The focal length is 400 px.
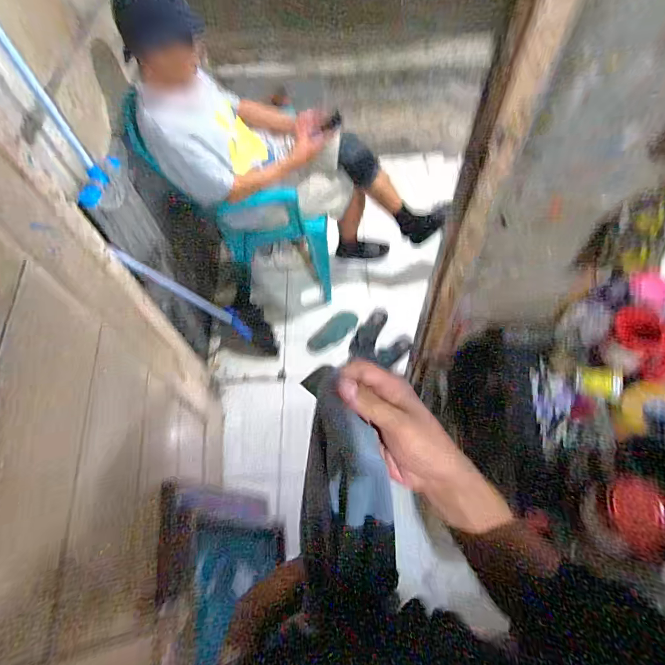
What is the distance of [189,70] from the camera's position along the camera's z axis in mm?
1128

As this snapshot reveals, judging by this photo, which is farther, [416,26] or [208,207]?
[416,26]

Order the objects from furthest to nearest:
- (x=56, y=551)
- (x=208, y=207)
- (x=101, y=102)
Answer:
(x=208, y=207) > (x=101, y=102) > (x=56, y=551)

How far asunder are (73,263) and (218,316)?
0.868m

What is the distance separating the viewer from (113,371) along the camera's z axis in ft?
2.754

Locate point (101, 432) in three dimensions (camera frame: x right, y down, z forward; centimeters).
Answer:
(-44.6, 19.2, 76.3)

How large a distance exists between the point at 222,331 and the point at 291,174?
68.1 cm

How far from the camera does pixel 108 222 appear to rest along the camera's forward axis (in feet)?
3.335

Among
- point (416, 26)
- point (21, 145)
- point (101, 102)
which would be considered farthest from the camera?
point (416, 26)

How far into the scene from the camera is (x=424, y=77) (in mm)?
2060

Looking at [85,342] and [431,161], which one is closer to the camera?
[85,342]

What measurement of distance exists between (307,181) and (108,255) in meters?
0.758

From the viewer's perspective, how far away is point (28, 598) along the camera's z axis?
535 mm

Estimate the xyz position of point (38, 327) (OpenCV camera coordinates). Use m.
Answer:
(-0.475, -0.008, 0.641)

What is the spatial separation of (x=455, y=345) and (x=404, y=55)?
1731 mm

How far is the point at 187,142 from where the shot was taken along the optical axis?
1218mm

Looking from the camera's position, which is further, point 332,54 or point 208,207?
point 332,54

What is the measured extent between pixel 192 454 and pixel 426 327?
77.8cm

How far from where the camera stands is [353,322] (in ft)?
5.607

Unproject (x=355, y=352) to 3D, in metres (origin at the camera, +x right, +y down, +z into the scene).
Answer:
(0.098, 0.082, 1.662)

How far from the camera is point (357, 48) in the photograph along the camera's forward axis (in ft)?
6.780

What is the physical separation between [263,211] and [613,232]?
1.070 meters

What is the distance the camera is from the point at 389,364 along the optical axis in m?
1.586
